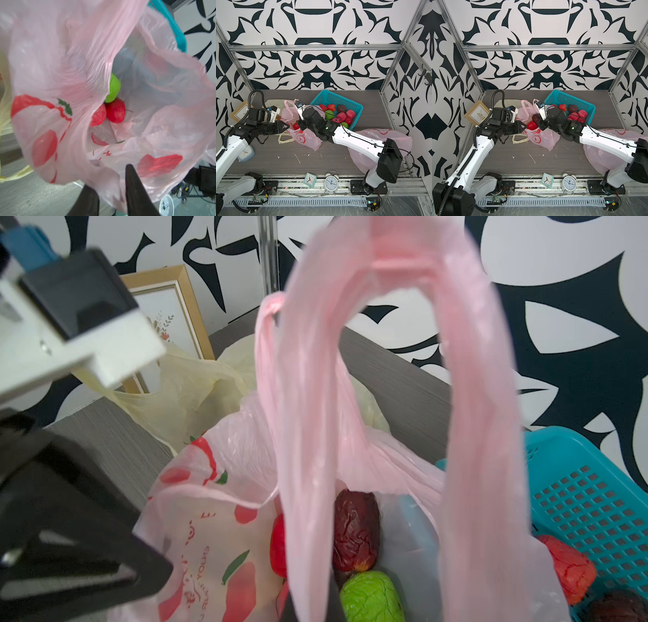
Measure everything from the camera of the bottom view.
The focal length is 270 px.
Input: If I'm looking through this camera, how far away is the dark maroon wrinkled fruit located at (355, 530)?
Output: approximately 11.0 inches
Input: Answer this for the image: pixel (635, 290) closer to the camera than pixel (208, 238)? True or false?
Output: true
Input: What's the range from the camera to pixel (116, 544)?
Output: approximately 4.6 inches
Input: From this vantage point, how far off is pixel (501, 240)?
Output: approximately 15.4 inches
Input: Depth of pixel (425, 422) from the viewer?
Output: approximately 18.8 inches
Input: How far off is pixel (62, 522) from whoever took this picture?
Output: approximately 4.1 inches
